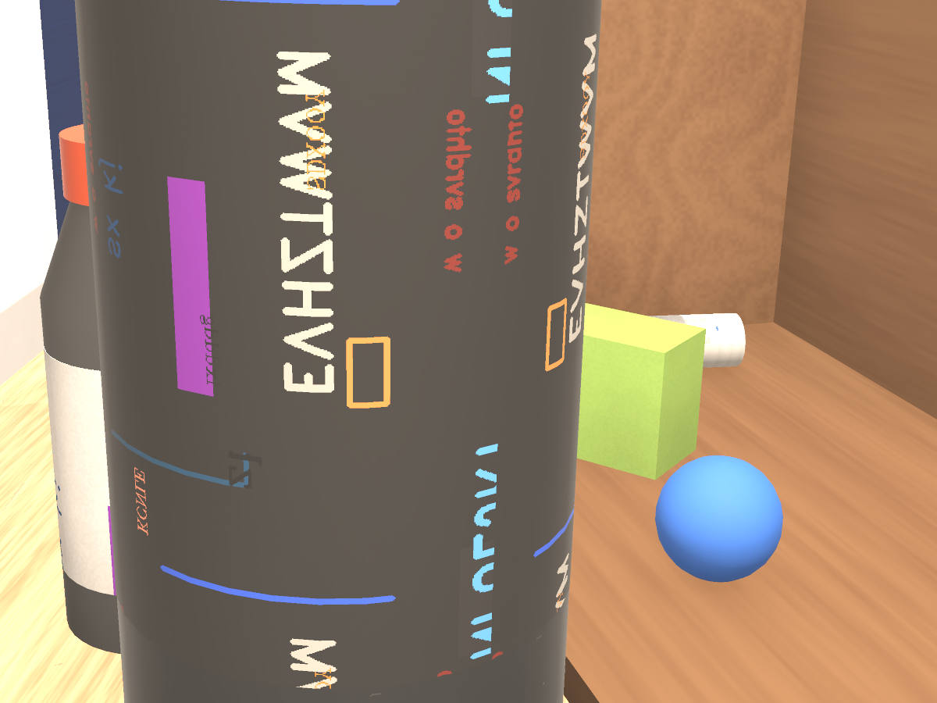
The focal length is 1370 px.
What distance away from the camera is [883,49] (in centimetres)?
44.0

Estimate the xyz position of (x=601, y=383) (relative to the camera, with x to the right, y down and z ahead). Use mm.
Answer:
(37, 9, 383)

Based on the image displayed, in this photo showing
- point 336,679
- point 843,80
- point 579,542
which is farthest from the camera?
point 843,80

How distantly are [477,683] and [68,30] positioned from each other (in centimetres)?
293.8

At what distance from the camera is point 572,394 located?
241mm

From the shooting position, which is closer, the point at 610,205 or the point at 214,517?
the point at 214,517

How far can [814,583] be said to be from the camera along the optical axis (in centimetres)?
32.7

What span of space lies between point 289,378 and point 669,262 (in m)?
0.307

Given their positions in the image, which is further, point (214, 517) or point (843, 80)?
point (843, 80)

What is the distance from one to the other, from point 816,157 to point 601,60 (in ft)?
0.280

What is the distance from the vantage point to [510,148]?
208mm

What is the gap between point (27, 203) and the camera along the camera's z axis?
4.383 feet

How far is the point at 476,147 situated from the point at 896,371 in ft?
0.928

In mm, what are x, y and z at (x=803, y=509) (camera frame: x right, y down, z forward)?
(90, 42, 366)

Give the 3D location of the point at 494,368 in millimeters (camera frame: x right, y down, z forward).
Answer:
(4, 3, 218)

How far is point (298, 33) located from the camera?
7.56 inches

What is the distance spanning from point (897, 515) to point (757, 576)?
57mm

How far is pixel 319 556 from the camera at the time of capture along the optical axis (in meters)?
0.219

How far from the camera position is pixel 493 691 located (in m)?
0.240

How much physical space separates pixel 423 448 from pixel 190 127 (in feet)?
0.200

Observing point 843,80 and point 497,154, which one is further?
point 843,80

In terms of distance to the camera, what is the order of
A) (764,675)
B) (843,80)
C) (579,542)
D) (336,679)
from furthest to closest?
(843,80), (579,542), (764,675), (336,679)

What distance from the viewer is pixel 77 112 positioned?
3021 millimetres
